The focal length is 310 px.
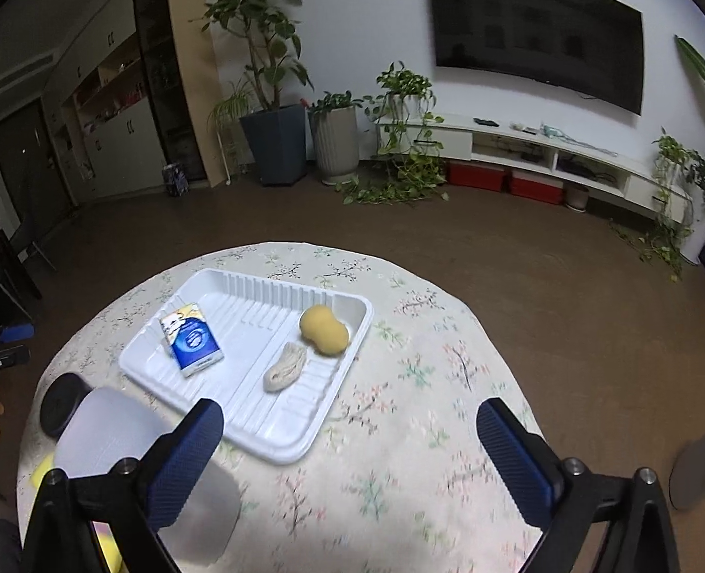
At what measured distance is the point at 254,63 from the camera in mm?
1572

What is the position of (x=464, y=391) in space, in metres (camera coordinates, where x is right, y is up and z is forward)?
(0.108, -0.100, 0.271)

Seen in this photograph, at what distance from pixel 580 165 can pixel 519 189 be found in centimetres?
46.7

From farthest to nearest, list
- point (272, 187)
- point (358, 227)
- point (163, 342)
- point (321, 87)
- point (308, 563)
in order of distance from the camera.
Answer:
point (272, 187) → point (321, 87) → point (358, 227) → point (163, 342) → point (308, 563)

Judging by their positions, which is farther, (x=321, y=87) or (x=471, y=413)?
(x=321, y=87)

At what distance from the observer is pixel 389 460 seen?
228 millimetres

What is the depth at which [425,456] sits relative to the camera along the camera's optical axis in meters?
0.227

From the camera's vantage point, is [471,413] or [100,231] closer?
[471,413]

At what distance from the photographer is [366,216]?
1.537 meters

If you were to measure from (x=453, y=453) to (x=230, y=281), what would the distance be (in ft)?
1.158

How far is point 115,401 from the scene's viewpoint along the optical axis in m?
0.152

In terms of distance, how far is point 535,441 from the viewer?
0.071 m

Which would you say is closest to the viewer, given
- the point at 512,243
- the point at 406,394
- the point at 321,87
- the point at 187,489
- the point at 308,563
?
the point at 187,489

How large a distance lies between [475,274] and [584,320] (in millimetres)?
470

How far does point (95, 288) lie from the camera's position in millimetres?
1420

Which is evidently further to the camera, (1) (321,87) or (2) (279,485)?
(1) (321,87)

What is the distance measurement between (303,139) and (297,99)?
306 millimetres

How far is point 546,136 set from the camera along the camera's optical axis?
4.372 ft

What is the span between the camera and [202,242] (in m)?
1.559

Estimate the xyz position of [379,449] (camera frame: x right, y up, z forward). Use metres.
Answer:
(0.024, -0.139, 0.237)

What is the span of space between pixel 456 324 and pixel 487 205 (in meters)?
1.448

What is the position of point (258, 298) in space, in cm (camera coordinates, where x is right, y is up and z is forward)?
(-12.5, -1.4, 39.8)

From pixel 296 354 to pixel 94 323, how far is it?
16.35 inches
